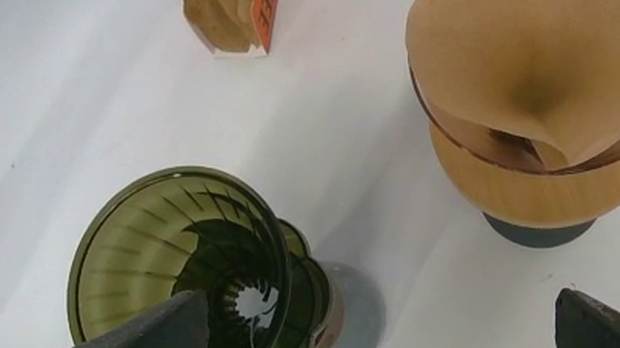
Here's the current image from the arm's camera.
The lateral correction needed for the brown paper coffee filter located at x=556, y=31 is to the right.
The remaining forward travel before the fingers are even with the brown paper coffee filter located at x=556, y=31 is 16.8cm.
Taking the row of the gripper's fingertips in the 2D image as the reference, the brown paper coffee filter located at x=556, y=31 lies above it.
